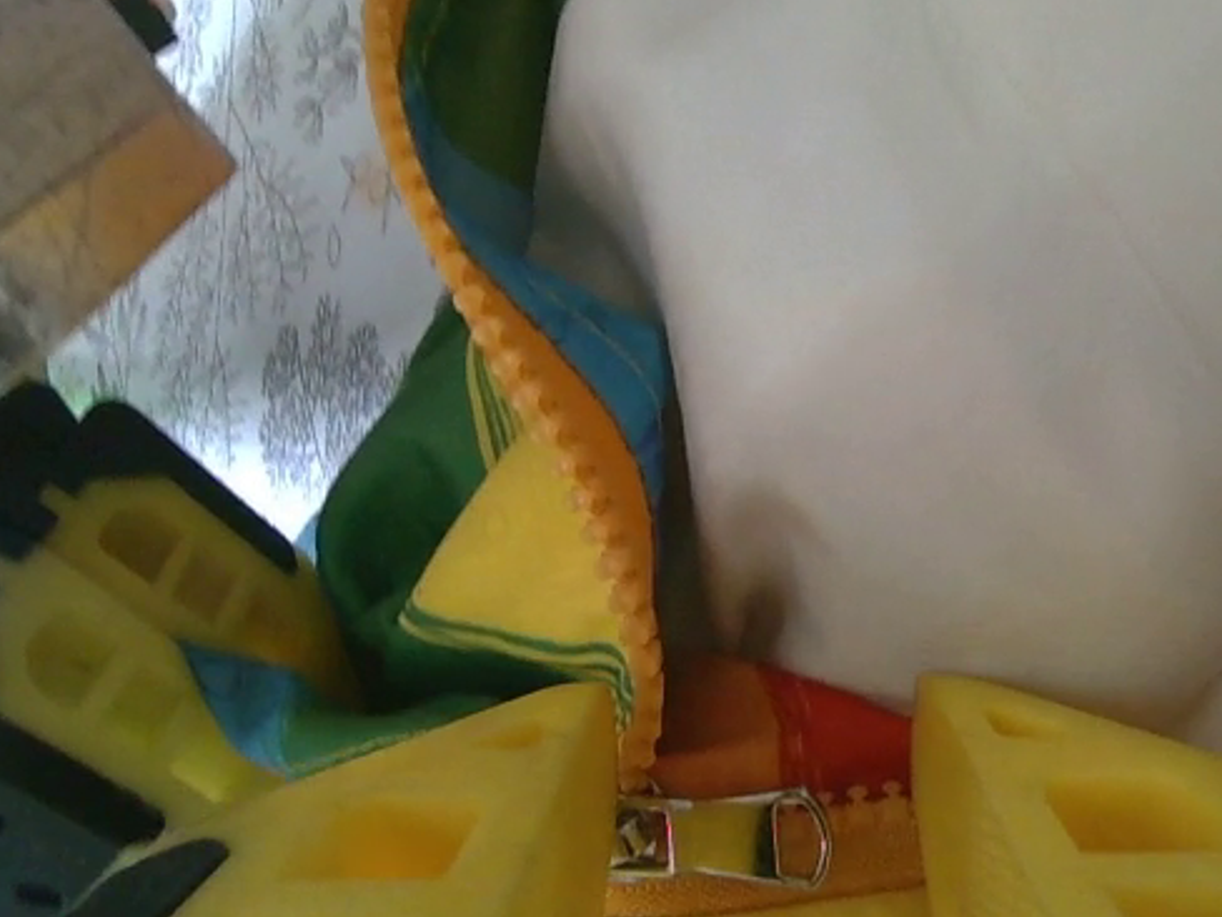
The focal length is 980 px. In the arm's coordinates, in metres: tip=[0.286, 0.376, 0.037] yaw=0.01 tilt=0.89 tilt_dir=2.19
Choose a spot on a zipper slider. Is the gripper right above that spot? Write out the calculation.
Zipper slider: at (772, 838)
Where the gripper would land: (791, 723)
Gap right in the picture ≈ -0.002 m
Gap up in the picture ≈ -0.011 m
Picture right, in the arm's axes = (cos(yaw), sin(yaw)) = (cos(0.01), sin(0.01)) = (1.000, 0.010)
Picture up, in the arm's axes = (-sin(yaw), cos(yaw)) = (-0.010, 1.000)
Move = gap right · picture right + gap up · picture up = -0.002 · (1.000, 0.010) + (-0.011) · (-0.010, 1.000) = (-0.002, -0.011) m
Target = tip + move = (0.286, 0.376) + (-0.002, -0.011) = (0.284, 0.365) m
Length of the move = √((-0.002)² + (-0.011)²) = 0.011 m
Lined up (within 0.02 m)? 0.011 < 0.02, so yes
